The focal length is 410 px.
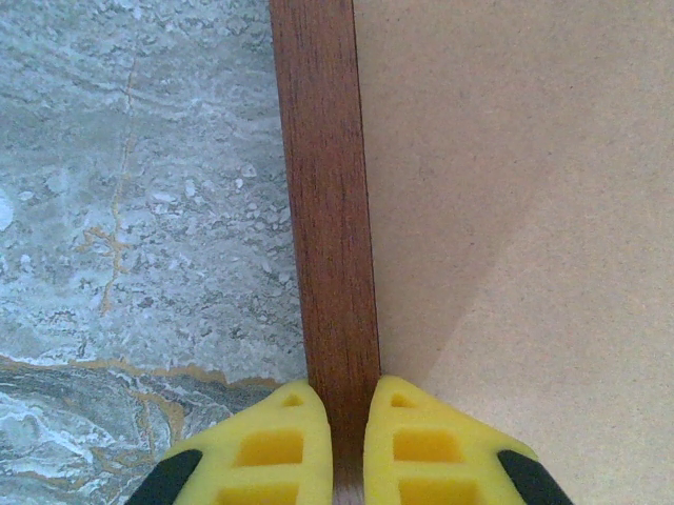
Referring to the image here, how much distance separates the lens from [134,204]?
0.304 ft

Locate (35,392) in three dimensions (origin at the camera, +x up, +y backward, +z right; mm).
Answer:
(-34, -98, -74)

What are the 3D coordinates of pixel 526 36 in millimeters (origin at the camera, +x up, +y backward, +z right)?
(49, -91, 41)

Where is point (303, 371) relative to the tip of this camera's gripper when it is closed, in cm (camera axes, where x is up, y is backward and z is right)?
(0.6, -0.8, -1.1)

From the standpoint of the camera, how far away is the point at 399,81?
0.092 meters

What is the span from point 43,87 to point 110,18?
0.068 ft

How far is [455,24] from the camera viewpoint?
0.296 feet

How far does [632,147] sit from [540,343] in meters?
0.052

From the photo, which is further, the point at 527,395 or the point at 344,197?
the point at 527,395

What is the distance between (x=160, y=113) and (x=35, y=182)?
0.032 meters

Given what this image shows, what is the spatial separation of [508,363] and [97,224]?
0.341ft

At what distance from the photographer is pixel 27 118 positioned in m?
0.089

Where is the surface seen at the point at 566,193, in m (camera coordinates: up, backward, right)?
(0.014, -0.098, 0.053)

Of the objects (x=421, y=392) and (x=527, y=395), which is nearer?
(x=421, y=392)

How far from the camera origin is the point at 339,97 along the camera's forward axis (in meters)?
0.075

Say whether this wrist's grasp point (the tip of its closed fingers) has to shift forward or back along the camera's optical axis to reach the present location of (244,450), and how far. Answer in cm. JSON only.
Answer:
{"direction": "back", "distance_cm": 2.7}

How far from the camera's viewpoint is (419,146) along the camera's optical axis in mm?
94

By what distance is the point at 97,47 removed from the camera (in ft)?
0.286

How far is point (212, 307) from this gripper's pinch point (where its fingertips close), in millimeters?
39

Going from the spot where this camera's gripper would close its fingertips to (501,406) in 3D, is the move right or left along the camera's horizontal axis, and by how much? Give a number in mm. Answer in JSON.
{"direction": "right", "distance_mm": 40}

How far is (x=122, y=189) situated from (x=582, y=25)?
0.110 meters

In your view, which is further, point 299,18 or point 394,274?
point 394,274

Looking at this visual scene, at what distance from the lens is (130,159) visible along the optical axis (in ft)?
0.299

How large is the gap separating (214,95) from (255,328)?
0.054 meters

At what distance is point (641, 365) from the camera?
0.106 meters
